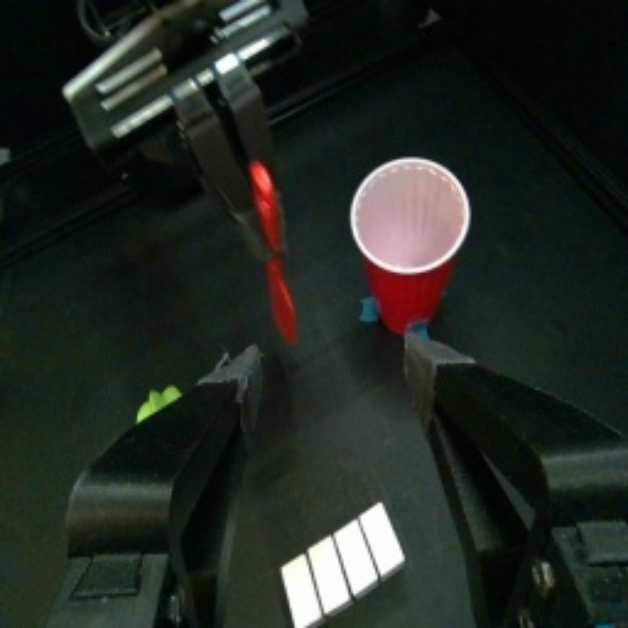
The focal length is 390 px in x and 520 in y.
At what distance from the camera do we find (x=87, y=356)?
45.0 centimetres

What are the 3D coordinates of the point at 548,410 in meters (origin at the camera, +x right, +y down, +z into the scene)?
(0.053, 0.017, 0.087)

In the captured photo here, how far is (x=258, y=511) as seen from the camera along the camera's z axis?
344 millimetres

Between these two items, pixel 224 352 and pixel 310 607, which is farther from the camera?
pixel 224 352

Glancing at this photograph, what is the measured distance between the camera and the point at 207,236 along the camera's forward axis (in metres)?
0.507

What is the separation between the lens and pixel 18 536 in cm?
36.8

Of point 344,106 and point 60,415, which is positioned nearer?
point 60,415

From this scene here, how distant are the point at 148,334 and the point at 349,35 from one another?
19.24 inches

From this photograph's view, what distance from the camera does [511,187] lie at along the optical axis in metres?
0.461

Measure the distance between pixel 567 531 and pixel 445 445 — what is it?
0.157ft

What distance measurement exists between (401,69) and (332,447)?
1.520ft

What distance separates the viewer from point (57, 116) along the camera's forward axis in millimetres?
647

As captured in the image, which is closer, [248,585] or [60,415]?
[248,585]

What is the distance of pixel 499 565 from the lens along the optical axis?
0.100 meters

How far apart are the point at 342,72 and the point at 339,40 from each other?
0.259 feet

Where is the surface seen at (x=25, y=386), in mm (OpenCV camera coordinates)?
(-339, 65, 445)

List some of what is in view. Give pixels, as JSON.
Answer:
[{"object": "blurred knife", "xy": [271, 226]}]

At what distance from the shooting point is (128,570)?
7.0 centimetres
